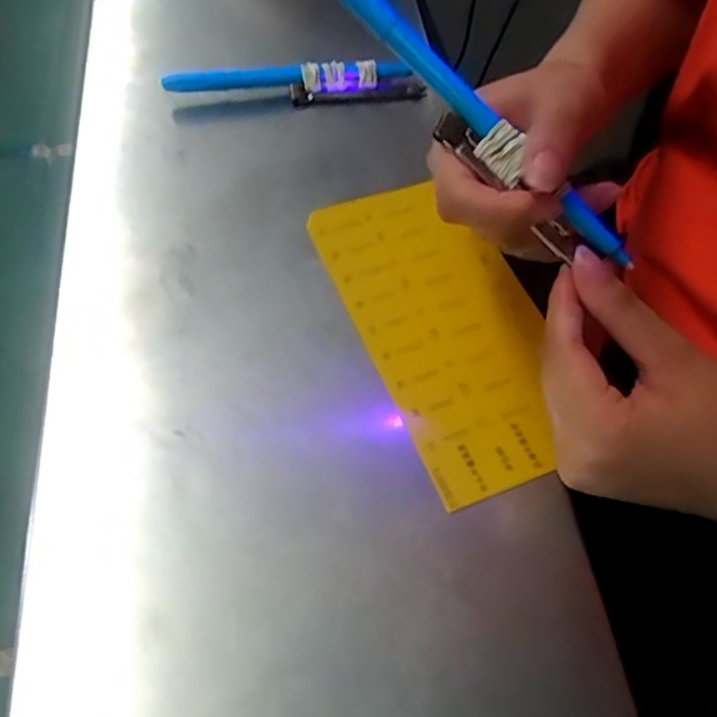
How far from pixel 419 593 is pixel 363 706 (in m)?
0.051

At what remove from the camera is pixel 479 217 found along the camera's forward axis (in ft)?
0.797

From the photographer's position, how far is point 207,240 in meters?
0.342

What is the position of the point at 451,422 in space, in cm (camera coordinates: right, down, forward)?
(4.6, 3.2, 29.2)

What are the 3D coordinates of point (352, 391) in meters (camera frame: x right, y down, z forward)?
(-0.003, 0.017, 0.304)

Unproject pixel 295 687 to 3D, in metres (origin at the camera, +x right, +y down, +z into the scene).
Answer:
(-0.025, 0.129, 0.229)

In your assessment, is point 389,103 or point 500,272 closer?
point 500,272

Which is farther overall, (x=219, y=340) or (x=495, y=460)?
(x=219, y=340)

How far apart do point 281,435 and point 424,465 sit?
0.070m

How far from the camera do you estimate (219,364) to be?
0.303m

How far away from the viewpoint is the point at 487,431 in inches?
11.40

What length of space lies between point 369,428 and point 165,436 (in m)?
0.095

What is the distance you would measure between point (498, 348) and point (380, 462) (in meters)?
0.090

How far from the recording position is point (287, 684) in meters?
0.229

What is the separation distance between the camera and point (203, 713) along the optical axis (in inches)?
8.65

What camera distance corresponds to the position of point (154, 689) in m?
0.222

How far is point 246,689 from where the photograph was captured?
0.744 ft

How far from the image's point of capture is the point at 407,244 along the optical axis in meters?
0.355

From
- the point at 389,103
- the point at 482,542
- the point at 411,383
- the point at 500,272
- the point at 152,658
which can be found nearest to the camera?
the point at 152,658

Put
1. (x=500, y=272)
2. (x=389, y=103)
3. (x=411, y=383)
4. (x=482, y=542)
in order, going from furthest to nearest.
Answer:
(x=389, y=103) → (x=500, y=272) → (x=411, y=383) → (x=482, y=542)

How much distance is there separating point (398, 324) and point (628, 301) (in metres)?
0.125

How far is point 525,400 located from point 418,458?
6.2 cm

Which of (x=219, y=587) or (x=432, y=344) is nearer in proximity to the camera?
(x=219, y=587)
